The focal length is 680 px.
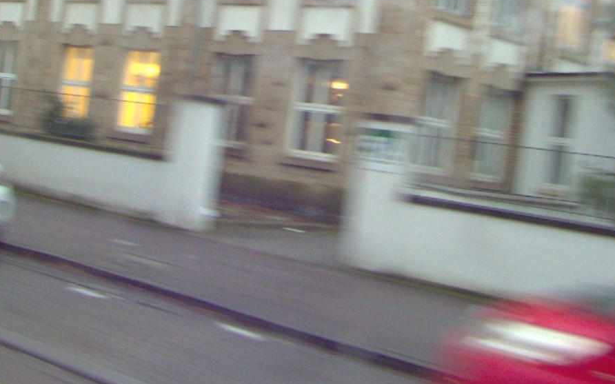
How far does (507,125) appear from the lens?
1773 centimetres

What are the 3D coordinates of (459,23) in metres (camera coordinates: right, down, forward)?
(3.51, -3.80, 15.95)

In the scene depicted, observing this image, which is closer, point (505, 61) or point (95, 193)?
point (95, 193)

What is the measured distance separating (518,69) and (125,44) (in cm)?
1044

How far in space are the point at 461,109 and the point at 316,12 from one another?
4.12m

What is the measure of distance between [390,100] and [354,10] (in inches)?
88.7

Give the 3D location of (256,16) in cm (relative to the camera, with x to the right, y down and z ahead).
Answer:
(-126, -419, 1664)

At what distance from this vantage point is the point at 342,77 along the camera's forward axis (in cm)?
1632

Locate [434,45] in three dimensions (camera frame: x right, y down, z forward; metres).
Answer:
(2.88, -3.25, 15.70)

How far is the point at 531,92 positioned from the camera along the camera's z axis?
1764 centimetres

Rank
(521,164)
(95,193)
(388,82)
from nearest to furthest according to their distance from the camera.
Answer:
(95,193), (388,82), (521,164)

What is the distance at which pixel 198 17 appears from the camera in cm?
1729

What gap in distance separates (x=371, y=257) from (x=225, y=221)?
304 centimetres

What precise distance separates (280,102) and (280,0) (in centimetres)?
243

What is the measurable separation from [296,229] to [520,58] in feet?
29.3

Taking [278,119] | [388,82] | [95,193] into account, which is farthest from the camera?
[278,119]

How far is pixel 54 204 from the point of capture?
10.9m

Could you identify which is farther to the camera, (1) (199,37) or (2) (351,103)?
(1) (199,37)

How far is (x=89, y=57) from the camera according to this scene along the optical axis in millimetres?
19869

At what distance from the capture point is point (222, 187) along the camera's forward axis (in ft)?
43.6

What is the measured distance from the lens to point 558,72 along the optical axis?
18337mm

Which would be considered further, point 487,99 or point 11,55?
point 11,55

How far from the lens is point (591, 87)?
53.6 ft
